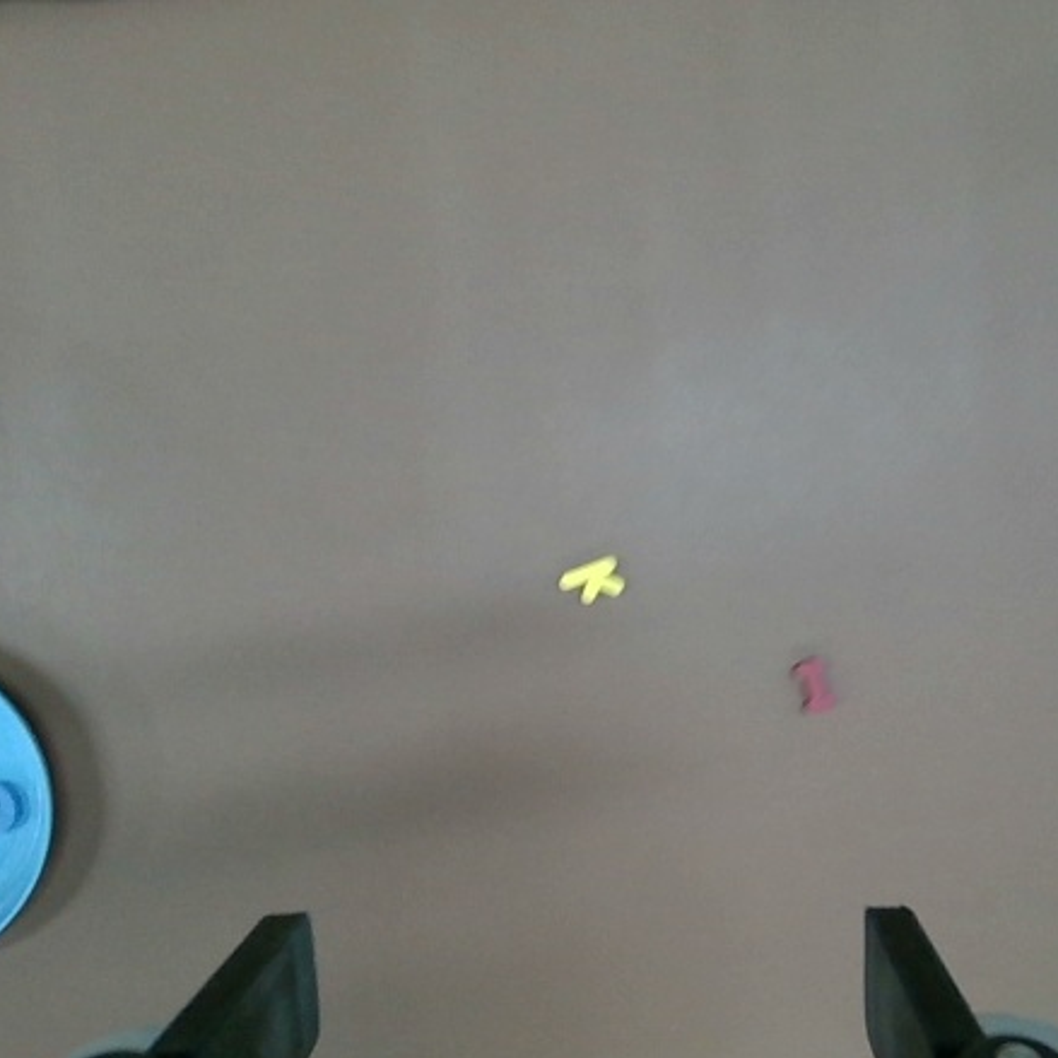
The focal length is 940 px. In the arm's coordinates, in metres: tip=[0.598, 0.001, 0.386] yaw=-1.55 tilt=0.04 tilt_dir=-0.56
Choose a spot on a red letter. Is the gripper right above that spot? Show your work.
Red letter: at (815, 685)
Where the gripper would land: (616, 625)
Error right in the picture ~ 0.120 m
Error up in the picture ~ -0.040 m
Picture right, in the arm's axes = (cos(yaw), sin(yaw)) = (cos(-1.55), sin(-1.55)) = (0.021, -1.000)
Picture up, in the arm's axes = (-sin(yaw), cos(yaw)) = (1.000, 0.021)
Move = error right * picture right + error up * picture up = 0.120 * (0.021, -1.000) + (-0.040) * (1.000, 0.021) = (-0.037, -0.121) m
Goal = tip + move = (0.598, 0.001) + (-0.037, -0.121) = (0.561, -0.120) m
Distance to move = sqrt((-0.037)**2 + (-0.121)**2) = 0.127 m
Lined up (within 0.02 m)? 0.127 >= 0.02, so no
